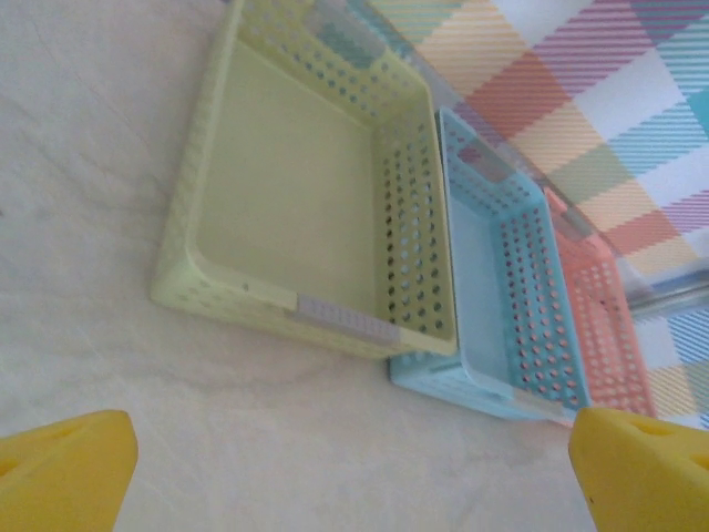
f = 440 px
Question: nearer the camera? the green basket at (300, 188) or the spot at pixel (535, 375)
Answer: The green basket at (300, 188) is closer to the camera.

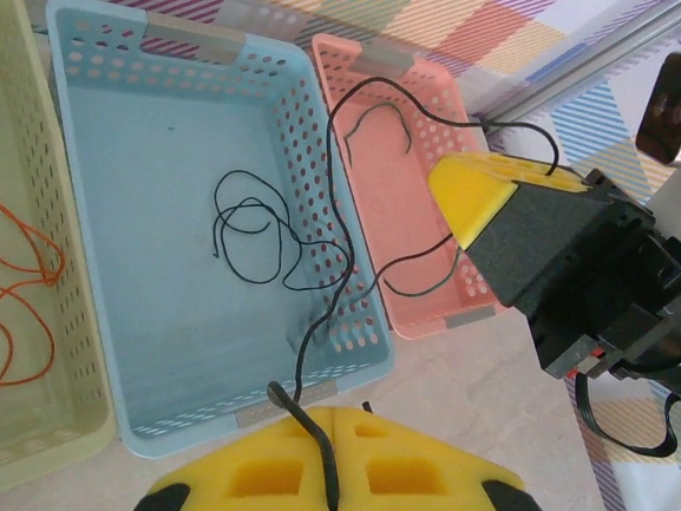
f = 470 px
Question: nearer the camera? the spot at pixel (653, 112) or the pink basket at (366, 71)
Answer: The spot at pixel (653, 112) is closer to the camera.

